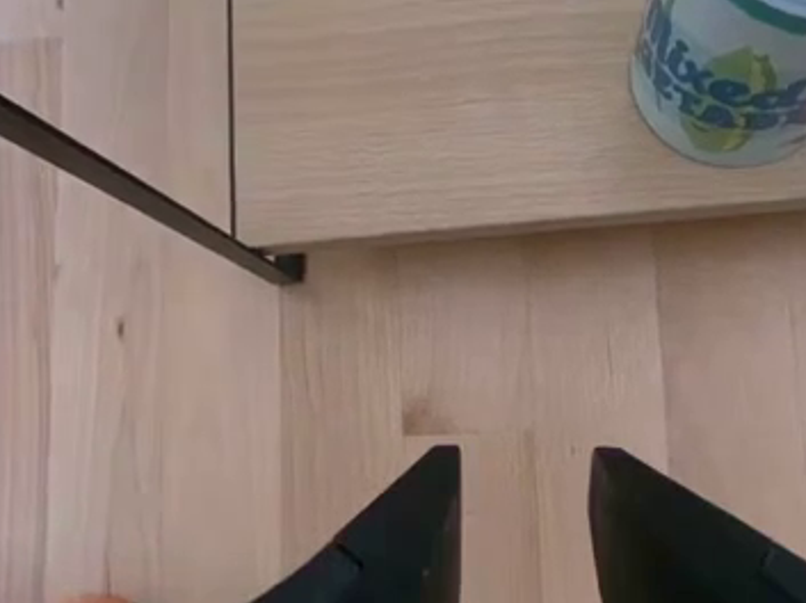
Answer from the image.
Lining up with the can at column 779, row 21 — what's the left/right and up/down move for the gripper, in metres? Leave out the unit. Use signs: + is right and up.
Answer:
0.055, 0.067
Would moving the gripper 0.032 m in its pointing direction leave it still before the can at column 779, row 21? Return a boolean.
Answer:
true
